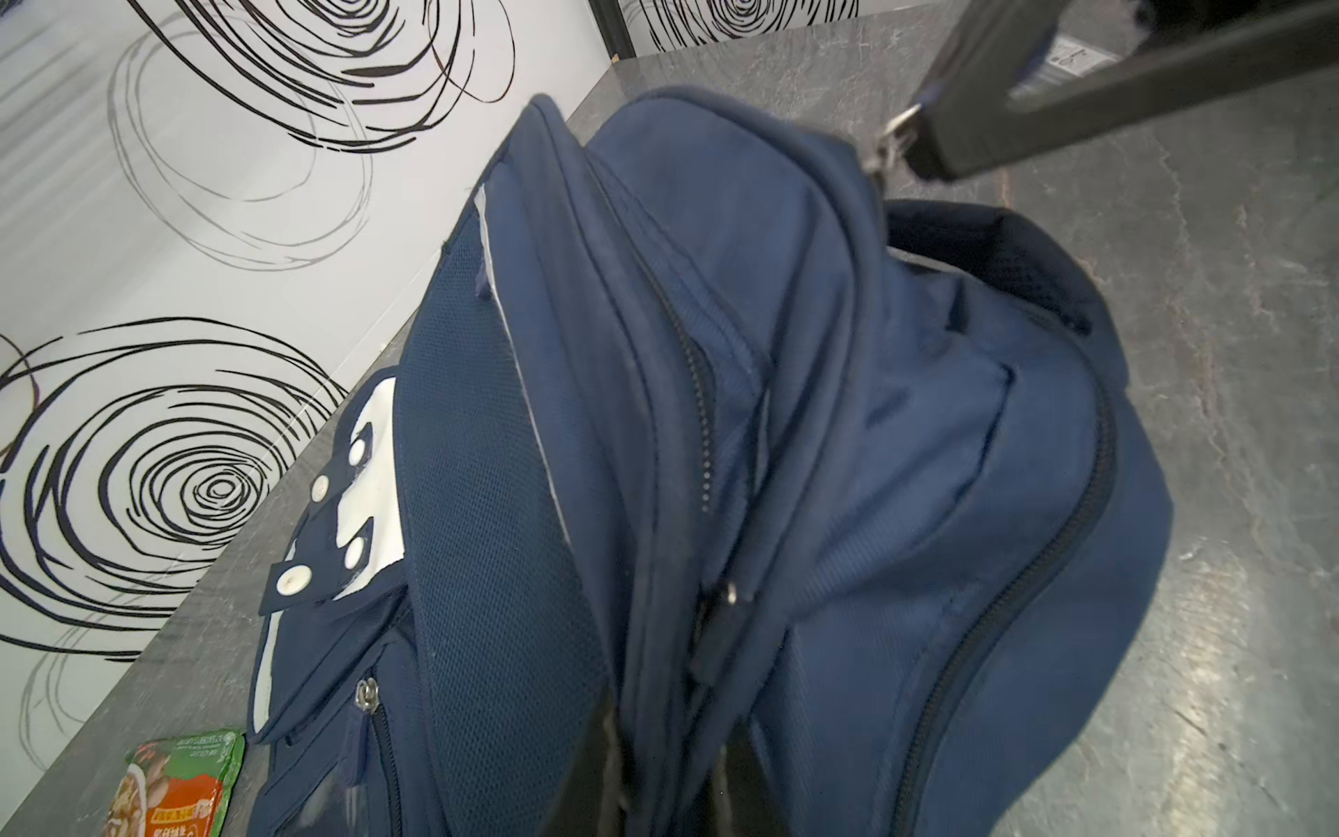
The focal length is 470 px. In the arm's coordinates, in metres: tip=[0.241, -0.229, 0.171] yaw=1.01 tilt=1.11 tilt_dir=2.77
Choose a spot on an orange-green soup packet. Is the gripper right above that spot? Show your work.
Orange-green soup packet: at (174, 792)
Spot straight below the gripper: (661, 697)
Error right in the picture ≈ -0.417 m
Error up in the picture ≈ -0.019 m
Picture right, in the arm's axes = (cos(yaw), sin(yaw)) = (cos(1.01), sin(1.01)) = (0.532, 0.847)
Picture up, in the arm's axes = (-sin(yaw), cos(yaw)) = (-0.847, 0.532)
Move = error right × picture right + error up × picture up = -0.417 × (0.532, 0.847) + (-0.019) × (-0.847, 0.532) = (-0.206, -0.363) m
Goal = tip + move = (0.241, -0.229) + (-0.206, -0.363) = (0.035, -0.592) m
Distance to move = √((-0.206)² + (-0.363)²) = 0.417 m
Lined up (within 0.02 m)? 0.417 ≥ 0.02, so no
